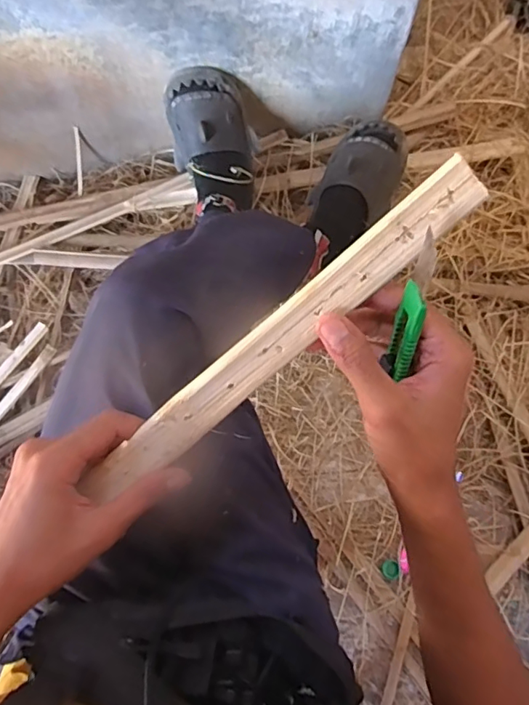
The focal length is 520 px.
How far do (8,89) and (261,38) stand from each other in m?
0.428

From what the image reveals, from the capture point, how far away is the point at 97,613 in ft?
1.303

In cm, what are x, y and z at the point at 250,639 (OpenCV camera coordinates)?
(-1.2, 23.7, 43.1)

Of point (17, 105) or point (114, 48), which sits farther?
point (17, 105)

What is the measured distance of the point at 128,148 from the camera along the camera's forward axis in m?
1.055

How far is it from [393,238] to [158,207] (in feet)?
2.693

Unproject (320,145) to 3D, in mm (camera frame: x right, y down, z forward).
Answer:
(108, -396, 1001)

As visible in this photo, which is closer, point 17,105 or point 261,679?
point 261,679

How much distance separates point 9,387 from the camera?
3.129 ft

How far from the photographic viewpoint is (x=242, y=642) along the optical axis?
0.419 m

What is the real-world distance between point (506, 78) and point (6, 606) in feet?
3.838

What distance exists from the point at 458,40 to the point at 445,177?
1046 millimetres

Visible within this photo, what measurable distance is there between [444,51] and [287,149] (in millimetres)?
407

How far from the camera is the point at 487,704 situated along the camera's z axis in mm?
384

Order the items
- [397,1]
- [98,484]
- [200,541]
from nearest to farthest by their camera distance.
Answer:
1. [98,484]
2. [200,541]
3. [397,1]

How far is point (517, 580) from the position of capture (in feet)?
2.913

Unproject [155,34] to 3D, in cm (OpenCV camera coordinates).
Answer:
(-16.6, -48.3, 79.4)

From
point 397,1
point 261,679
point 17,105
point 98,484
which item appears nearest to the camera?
point 98,484

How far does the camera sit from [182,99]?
87.3 centimetres

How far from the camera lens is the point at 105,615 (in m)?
0.398

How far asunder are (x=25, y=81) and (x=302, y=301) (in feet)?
2.625

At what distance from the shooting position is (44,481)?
32.9 cm
